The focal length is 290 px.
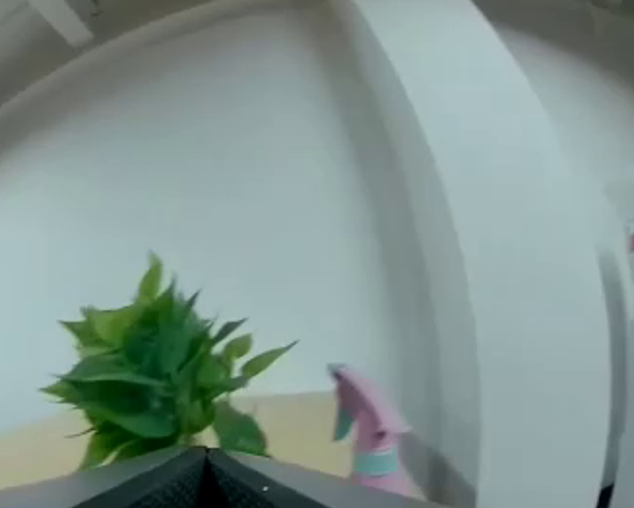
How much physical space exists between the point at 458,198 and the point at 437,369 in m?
0.55

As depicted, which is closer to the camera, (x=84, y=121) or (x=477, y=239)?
(x=477, y=239)

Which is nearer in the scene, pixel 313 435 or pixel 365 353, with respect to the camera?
pixel 313 435

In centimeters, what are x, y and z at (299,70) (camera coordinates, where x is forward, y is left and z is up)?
(122.5, 3.3, 79.6)

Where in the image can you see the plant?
(154, 365)

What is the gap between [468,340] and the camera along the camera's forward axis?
823 mm

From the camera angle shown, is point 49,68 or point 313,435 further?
point 49,68

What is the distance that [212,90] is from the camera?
1175 millimetres

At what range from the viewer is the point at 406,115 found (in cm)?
99.4

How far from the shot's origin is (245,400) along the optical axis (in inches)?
33.97

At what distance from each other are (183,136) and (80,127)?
0.60 m

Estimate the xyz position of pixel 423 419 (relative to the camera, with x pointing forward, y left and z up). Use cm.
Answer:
(95.1, -39.9, -54.7)

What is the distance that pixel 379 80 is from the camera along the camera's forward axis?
111.3 centimetres

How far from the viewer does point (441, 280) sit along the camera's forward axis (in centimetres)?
96.0

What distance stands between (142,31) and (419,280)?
182.3 centimetres

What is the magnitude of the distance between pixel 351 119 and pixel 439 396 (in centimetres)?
105.5

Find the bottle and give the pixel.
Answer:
[373, 431]

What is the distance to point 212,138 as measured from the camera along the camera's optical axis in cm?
112.1

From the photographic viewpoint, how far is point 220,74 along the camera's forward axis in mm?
1196
